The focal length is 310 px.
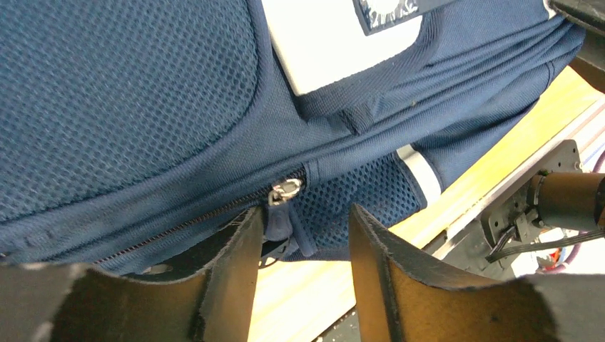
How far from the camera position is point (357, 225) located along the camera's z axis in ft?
0.399

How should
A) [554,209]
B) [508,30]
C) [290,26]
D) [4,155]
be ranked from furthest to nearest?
[554,209] > [508,30] > [290,26] > [4,155]

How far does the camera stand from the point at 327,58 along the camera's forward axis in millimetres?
116

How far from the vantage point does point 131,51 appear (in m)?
0.087

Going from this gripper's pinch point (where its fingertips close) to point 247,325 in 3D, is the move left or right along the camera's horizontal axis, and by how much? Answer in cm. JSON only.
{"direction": "left", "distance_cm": 2.0}

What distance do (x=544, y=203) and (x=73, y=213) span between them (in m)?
0.406

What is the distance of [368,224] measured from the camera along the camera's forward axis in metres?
0.113

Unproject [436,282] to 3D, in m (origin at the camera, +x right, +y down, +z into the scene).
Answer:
(0.026, 0.022, 0.062)

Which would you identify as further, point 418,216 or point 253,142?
point 418,216

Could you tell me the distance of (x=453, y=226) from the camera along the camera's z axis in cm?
30.2

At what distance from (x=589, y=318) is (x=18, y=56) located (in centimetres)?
12.1

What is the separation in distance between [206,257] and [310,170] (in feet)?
0.213

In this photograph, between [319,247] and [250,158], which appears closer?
[250,158]

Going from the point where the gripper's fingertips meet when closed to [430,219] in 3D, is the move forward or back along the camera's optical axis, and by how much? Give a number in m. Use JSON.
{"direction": "forward", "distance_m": 0.139}

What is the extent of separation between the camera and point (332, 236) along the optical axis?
0.161m

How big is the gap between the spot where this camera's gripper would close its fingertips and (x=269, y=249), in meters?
0.028

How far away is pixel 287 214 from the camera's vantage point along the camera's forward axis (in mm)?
149

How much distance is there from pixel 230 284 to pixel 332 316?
182 millimetres

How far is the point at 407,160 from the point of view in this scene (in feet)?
0.566

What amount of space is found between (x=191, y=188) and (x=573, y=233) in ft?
1.495

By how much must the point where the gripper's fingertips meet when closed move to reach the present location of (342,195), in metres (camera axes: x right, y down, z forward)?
(0.020, -0.006, 0.013)

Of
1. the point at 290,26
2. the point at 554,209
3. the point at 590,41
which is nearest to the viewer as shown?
the point at 290,26

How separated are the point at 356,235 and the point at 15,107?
0.111m

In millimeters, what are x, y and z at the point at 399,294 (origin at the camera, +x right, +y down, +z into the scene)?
(20, 27, 68)

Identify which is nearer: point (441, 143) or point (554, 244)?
point (441, 143)

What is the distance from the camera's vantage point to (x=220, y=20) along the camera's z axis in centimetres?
9.2

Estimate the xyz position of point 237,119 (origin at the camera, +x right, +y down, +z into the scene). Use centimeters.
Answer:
(-2.2, -1.7, 9.8)
